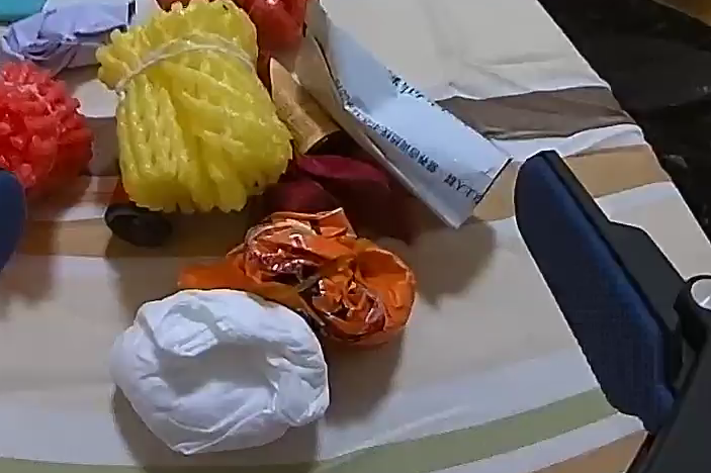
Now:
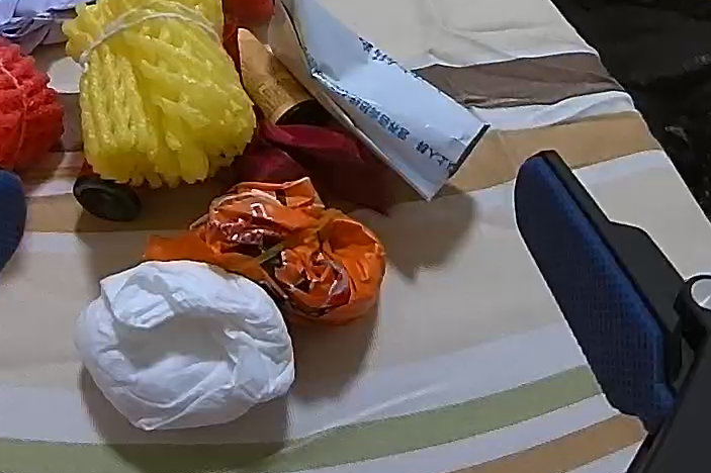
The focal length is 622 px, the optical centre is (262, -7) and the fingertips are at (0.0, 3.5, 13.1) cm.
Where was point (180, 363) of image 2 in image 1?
[221, 389]
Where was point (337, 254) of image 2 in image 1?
[369, 282]
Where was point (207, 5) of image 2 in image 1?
[244, 37]
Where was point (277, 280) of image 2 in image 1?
[314, 308]
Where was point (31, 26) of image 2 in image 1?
[58, 49]
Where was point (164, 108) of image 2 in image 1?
[205, 140]
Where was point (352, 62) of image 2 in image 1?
[382, 94]
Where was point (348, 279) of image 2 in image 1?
[382, 307]
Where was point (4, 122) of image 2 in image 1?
[41, 149]
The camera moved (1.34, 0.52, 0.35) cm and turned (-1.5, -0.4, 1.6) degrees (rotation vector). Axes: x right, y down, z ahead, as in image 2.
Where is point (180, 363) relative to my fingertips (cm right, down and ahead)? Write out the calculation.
Same point in image 1: (221, 389)
Lens distortion: too large to triangulate
Estimated depth ≈ 12.9 cm
Right of the camera ≈ -2.0 cm
Down from the camera ≈ 8.9 cm
Offset = (right, down, depth) − fingertips = (-2.0, 8.9, 12.9) − (0.0, 3.5, 13.1) = (-2.0, 5.4, -0.2) cm
Is that point where the fingertips would close? no
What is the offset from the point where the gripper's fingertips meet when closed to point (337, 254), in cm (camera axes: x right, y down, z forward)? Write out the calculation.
Same point in image 1: (369, 282)
Lens distortion: too large to triangulate
Estimated depth ≈ 16.3 cm
Right of the camera ≈ 2.1 cm
Down from the camera ≈ 7.3 cm
Offset = (right, down, depth) − fingertips = (2.1, 7.3, 16.3) − (0.0, 3.5, 13.1) = (2.1, 3.8, 3.2) cm
Is that point where the fingertips would close? no
